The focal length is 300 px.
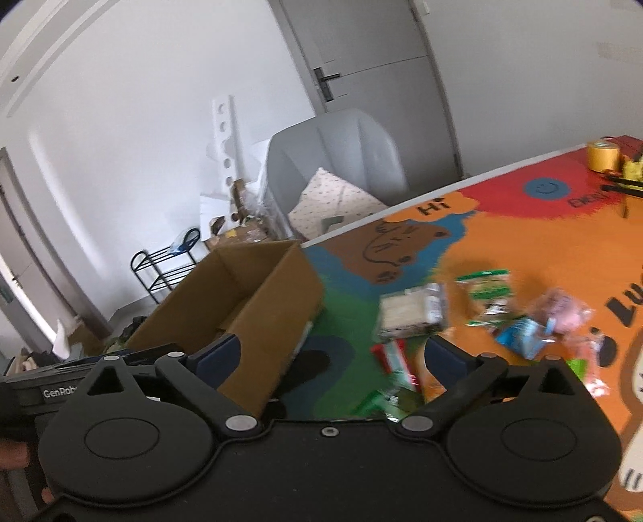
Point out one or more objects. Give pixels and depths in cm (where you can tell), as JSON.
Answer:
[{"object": "brown bear", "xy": [397, 249], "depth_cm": 43.3}, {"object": "blue smiley", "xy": [546, 187], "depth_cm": 41.6}, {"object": "tape roll", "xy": [603, 154]}]

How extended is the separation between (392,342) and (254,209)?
1571mm

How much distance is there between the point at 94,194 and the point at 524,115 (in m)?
2.73

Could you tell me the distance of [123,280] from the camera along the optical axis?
2107 millimetres

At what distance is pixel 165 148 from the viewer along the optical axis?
64.98 inches

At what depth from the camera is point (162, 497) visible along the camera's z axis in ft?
0.10

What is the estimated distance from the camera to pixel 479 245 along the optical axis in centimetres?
37.1

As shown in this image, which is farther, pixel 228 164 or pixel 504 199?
pixel 228 164

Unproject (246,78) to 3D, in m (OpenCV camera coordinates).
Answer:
(-0.500, -1.125, 1.511)

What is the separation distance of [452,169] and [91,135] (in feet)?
8.63

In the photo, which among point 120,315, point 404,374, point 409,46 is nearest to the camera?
point 404,374

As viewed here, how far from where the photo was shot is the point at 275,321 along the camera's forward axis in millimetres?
289

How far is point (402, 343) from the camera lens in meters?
0.29

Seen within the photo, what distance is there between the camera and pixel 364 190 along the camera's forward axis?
1069 millimetres

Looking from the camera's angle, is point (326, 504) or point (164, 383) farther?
point (164, 383)

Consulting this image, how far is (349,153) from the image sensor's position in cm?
103.4

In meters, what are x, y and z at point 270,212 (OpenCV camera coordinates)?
(-0.343, -0.309, 1.710)

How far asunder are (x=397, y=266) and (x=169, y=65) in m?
1.94
